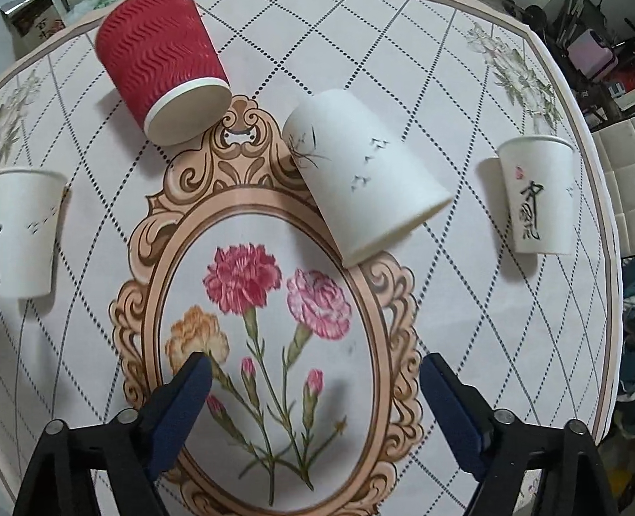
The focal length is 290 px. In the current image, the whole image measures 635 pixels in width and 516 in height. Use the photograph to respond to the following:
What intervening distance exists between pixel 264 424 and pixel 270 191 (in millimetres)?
155

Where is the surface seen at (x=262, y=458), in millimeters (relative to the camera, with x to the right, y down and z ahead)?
(-38, 138, 164)

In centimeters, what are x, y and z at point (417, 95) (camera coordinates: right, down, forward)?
(8.4, -13.9, 20.9)

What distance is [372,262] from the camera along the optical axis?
0.188 meters

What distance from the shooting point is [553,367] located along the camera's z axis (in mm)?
202

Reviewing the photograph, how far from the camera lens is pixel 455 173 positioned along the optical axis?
8.08 inches

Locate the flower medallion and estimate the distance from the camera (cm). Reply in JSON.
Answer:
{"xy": [266, 315], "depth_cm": 17.5}

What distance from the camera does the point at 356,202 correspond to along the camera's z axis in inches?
5.14

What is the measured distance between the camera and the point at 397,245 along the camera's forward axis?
192 millimetres

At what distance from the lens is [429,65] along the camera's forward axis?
21.7 cm

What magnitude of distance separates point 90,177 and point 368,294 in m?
0.229

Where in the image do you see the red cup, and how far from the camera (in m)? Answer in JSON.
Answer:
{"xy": [162, 59], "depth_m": 0.121}

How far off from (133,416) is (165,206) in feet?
0.486

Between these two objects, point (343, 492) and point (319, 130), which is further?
point (343, 492)

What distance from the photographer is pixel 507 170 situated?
18.8cm

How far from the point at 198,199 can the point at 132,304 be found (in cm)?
8.4

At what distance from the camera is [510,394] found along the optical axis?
192 mm

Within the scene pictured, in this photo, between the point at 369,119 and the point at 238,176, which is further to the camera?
the point at 238,176

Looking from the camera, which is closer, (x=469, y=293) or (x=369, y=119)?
(x=369, y=119)
